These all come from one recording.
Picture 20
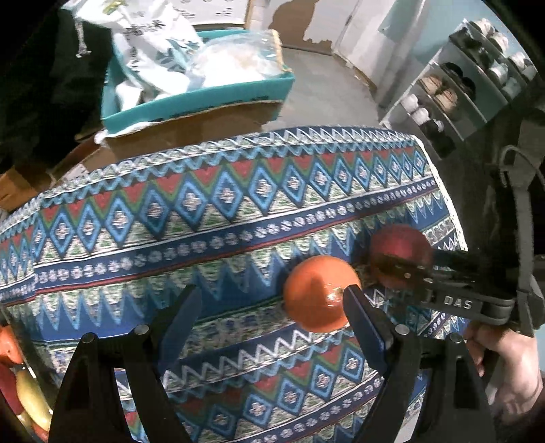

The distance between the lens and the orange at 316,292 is 5.9 in.
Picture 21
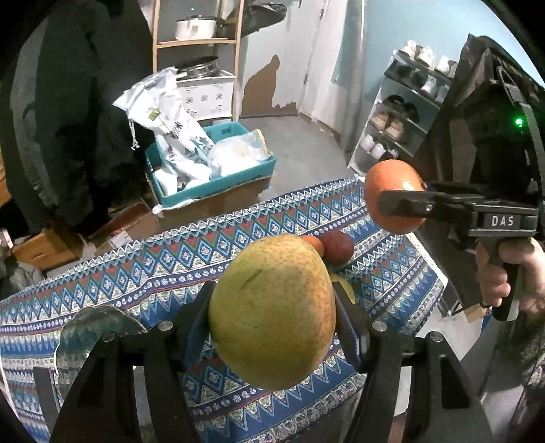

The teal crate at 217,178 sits 21.7 in from the camera.
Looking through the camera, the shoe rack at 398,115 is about 34.1 in away.
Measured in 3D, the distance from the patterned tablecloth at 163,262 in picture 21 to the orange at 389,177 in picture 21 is 13.3 in.
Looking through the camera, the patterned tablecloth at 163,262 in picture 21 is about 12.4 in away.
